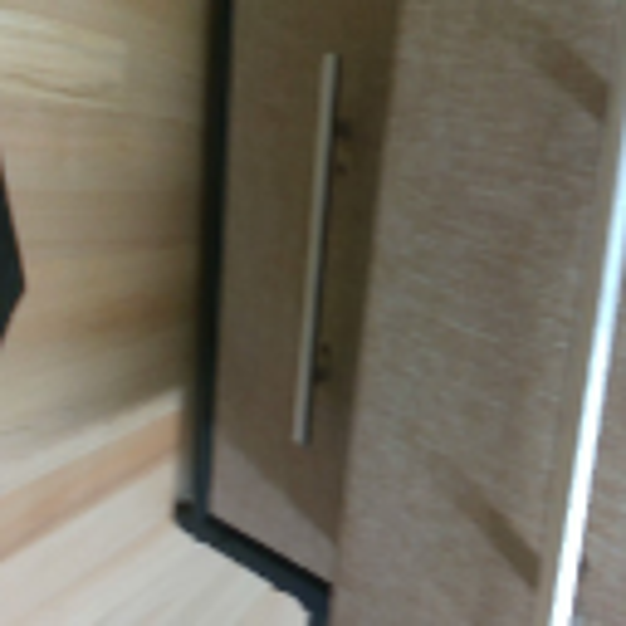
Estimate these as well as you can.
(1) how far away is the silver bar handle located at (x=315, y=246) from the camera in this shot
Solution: 44.7 cm
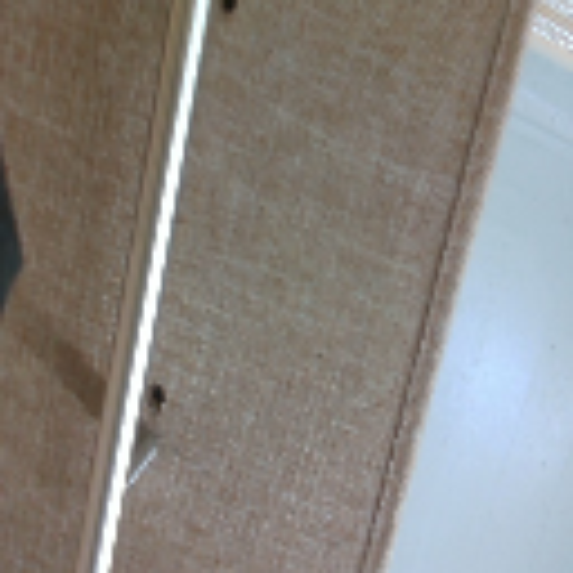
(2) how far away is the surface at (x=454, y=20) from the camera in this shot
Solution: 19.7 cm
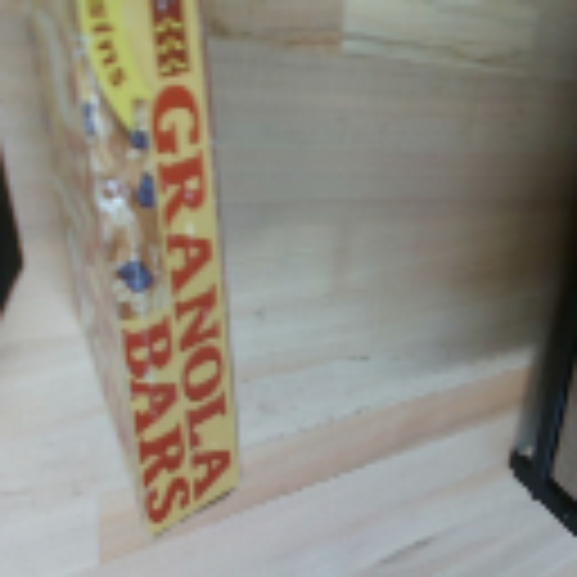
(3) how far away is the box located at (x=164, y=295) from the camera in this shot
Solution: 17.1 cm
